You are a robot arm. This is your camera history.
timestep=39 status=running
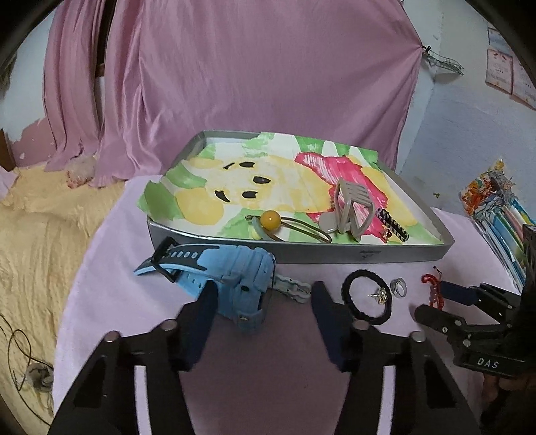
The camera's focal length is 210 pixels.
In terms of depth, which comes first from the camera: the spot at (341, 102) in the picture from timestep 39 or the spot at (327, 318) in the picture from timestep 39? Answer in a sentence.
The closer one is the spot at (327, 318) in the picture from timestep 39.
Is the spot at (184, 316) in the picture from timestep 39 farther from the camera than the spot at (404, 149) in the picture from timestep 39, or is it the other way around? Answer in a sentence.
My answer is the spot at (404, 149) in the picture from timestep 39.
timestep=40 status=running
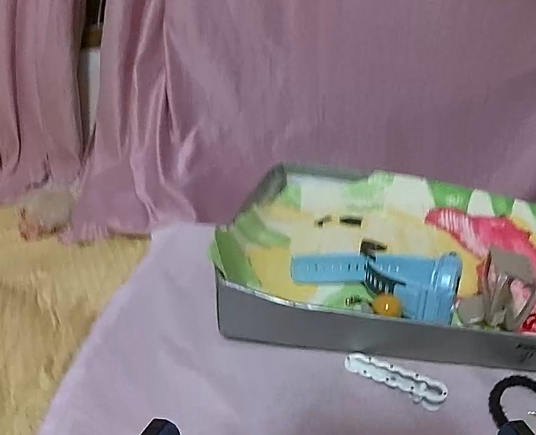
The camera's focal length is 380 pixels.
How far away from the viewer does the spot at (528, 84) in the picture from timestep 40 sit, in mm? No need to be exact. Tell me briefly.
Depth: 836 millimetres.
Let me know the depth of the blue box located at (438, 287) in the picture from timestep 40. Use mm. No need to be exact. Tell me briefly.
Close to 192 millimetres.
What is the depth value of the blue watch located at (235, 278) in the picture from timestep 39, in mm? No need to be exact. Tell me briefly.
97 millimetres, roughly.
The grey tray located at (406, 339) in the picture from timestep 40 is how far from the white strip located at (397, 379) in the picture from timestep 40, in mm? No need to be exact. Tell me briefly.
Best guess: 22 millimetres.
